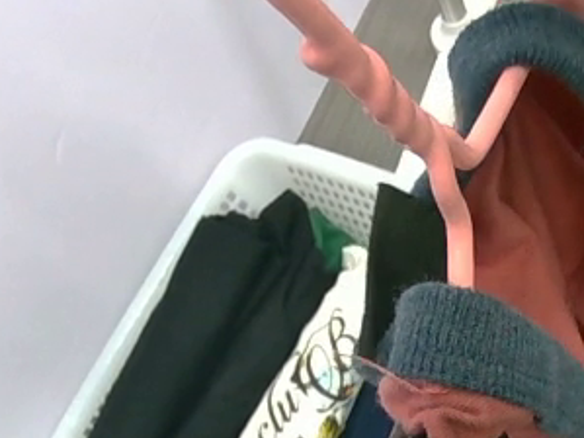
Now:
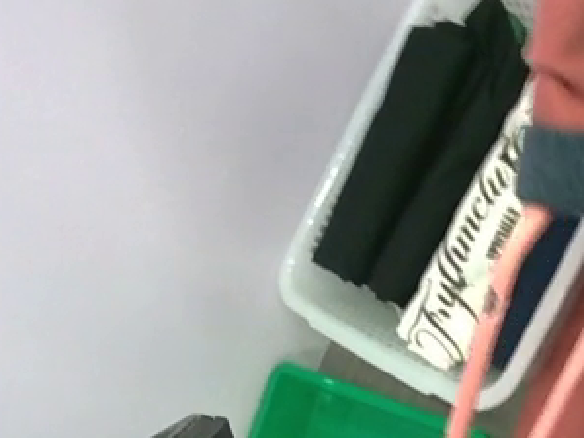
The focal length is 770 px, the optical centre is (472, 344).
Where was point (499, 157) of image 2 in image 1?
[290, 378]
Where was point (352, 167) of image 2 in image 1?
[125, 366]
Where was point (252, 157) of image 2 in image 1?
[0, 357]
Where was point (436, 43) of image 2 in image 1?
[229, 240]
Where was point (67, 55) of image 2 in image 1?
out of view
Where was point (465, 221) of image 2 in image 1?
out of view
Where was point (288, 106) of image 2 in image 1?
[50, 298]
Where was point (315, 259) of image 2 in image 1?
out of view
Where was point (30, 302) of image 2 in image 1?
out of view
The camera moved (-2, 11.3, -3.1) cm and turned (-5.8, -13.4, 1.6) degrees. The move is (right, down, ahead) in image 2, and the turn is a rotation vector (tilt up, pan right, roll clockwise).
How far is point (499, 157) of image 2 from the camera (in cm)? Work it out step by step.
Match in image 1: (290, 378)
Lens distortion: small
Corrected for the turn = (290, 378) rotated by (5.8, 13.4, -1.6) degrees = (473, 302)
Parallax in y = 302 - 157 = 145 px
Pixels from centre = 302 - 344 = -42 px
Depth = (focal length × move down - pixels from centre × move ahead) / parallax = (770 × 11.3 - (-42) × (-3.1)) / 145 = (8701 - 130.2) / 145 = 8570.8 / 145 = 59.1 cm
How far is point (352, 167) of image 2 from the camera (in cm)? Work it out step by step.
Match in image 1: (125, 366)
Lens distortion: small
Corrected for the turn = (125, 366) rotated by (5.8, 13.4, -1.6) degrees = (324, 295)
Parallax in y = 295 - 167 = 128 px
Pixels from centre = 295 - 344 = -49 px
Depth = (focal length × move down - pixels from centre × move ahead) / parallax = (770 × 11.3 - (-49) × (-3.1)) / 128 = (8701 - 151.9) / 128 = 8549.1 / 128 = 66.8 cm
